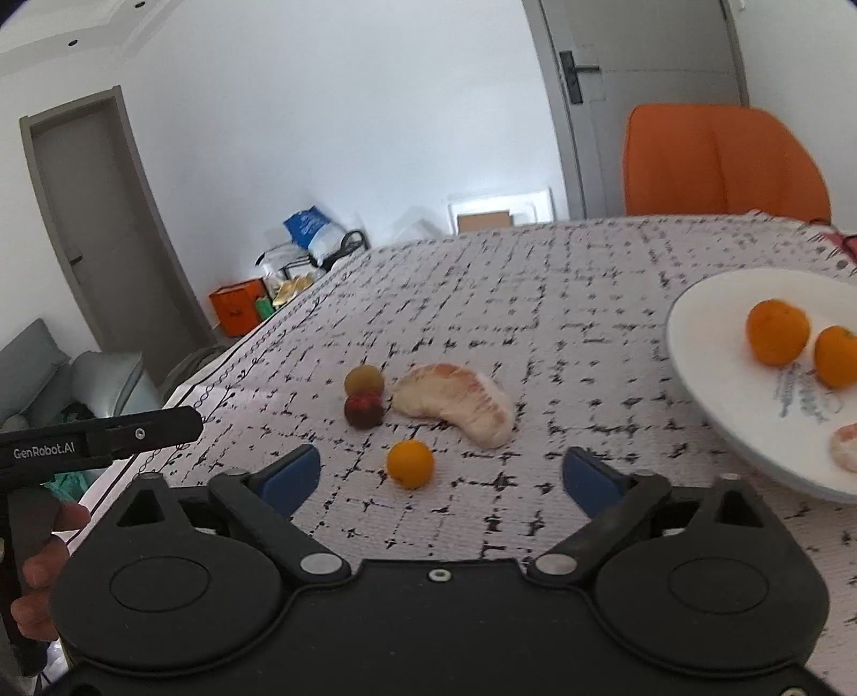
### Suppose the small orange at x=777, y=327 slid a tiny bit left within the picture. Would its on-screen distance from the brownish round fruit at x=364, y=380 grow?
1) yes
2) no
2) no

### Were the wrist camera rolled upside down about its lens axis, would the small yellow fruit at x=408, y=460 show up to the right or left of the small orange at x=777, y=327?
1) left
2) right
2) right

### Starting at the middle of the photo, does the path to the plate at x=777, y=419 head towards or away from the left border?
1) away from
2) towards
1) away from

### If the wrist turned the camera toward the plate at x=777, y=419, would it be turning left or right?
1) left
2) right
2) right

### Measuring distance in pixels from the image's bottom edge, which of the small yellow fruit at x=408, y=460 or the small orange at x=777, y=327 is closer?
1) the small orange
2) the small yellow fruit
2) the small yellow fruit

